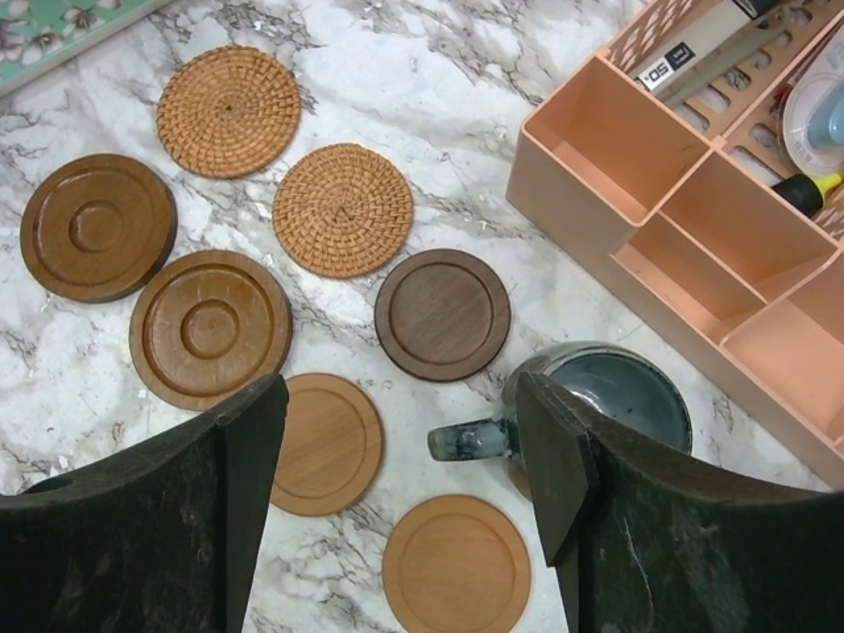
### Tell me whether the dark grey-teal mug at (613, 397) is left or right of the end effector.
right

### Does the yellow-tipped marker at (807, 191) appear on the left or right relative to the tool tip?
right

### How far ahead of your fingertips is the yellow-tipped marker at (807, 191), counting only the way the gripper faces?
19.0 cm

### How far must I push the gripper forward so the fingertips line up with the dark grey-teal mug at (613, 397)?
7.8 cm

